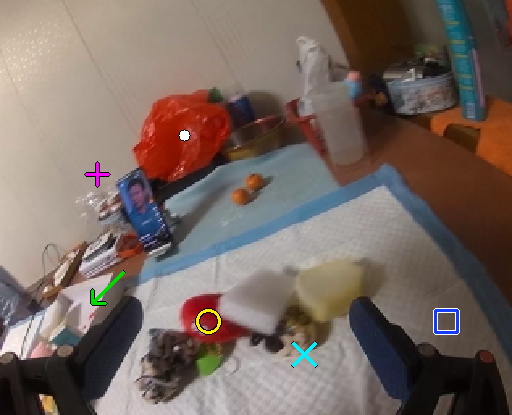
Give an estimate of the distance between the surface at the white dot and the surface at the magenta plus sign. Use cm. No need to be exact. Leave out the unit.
51
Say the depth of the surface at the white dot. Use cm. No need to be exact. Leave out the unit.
58
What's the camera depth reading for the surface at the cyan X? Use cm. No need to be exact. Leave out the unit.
20
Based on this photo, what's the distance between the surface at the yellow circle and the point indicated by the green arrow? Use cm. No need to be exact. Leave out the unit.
38
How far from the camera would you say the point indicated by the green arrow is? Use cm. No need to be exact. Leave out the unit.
42
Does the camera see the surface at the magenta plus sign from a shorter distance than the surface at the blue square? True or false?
false
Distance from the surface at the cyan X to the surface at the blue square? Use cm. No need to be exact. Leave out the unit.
14
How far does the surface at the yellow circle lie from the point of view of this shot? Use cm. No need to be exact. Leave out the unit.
21
